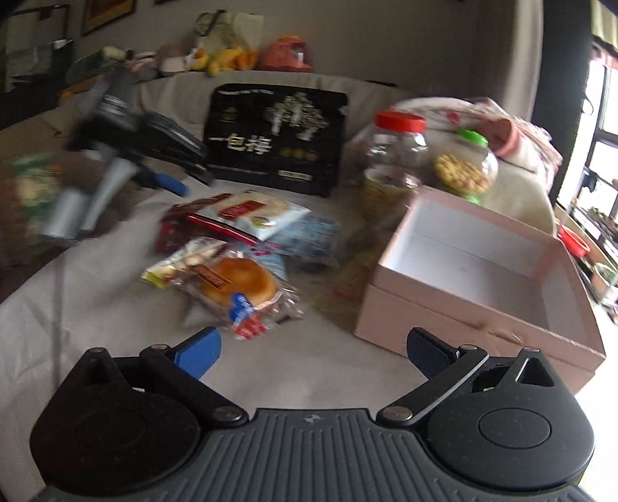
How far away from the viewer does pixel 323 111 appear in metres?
0.395

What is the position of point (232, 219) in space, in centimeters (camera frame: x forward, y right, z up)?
(26.3, -7.5, 3.8)

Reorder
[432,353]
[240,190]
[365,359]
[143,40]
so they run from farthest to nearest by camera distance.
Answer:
[143,40]
[240,190]
[365,359]
[432,353]

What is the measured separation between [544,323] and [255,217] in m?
0.326

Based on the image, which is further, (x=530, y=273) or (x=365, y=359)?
(x=530, y=273)

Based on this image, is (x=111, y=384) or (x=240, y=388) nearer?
(x=111, y=384)

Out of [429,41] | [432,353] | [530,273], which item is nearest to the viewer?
[432,353]

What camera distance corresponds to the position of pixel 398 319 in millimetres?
190

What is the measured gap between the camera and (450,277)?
28.9cm

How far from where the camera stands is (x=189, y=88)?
1.031 m

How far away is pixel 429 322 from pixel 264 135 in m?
0.371

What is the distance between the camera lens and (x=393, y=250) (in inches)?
8.56

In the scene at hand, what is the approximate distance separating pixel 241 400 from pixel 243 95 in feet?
1.433

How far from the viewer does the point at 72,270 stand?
0.780ft

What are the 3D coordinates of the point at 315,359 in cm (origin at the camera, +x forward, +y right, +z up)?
(20.1, 0.3, -7.3)

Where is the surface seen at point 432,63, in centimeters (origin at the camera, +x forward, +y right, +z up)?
(88.7, 48.6, 79.1)

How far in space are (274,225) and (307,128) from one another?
0.218 meters

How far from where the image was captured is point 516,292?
274 mm

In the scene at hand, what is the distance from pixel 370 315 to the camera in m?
0.201

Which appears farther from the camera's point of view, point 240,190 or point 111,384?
point 240,190

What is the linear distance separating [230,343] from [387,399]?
0.121 metres

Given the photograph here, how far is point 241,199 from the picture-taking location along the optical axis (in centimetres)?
30.2

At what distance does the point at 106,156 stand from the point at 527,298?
46.8 centimetres
